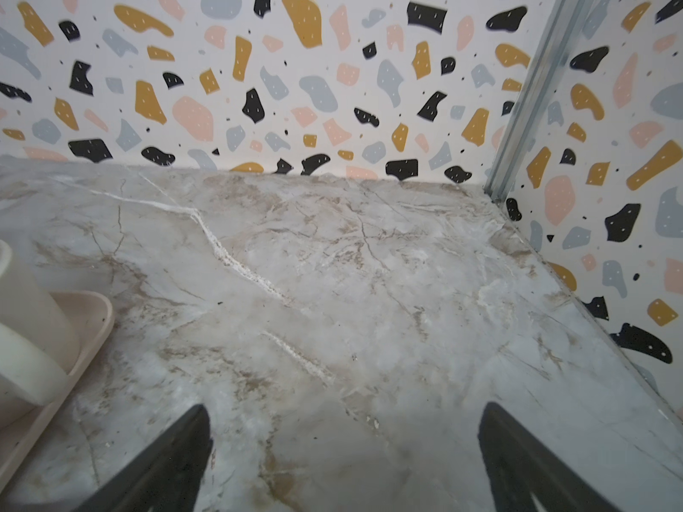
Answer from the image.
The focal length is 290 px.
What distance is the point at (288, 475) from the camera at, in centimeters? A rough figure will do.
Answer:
16 cm
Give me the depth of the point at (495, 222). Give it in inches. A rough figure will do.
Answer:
15 in
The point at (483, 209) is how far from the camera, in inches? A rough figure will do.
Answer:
16 in
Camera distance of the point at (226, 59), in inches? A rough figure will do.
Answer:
16 in
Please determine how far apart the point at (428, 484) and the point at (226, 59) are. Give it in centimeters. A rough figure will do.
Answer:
49 cm
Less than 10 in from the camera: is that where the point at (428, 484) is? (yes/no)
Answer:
Yes
